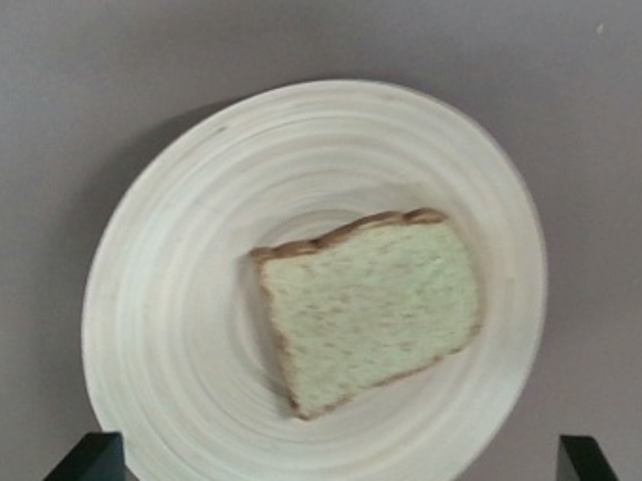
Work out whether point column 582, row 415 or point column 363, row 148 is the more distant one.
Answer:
point column 582, row 415
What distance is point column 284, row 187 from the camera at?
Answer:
47.1 centimetres
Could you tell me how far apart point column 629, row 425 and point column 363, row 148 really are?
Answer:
35.2 centimetres
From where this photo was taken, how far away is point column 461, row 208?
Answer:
49.3 centimetres
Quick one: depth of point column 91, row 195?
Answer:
44.8 centimetres
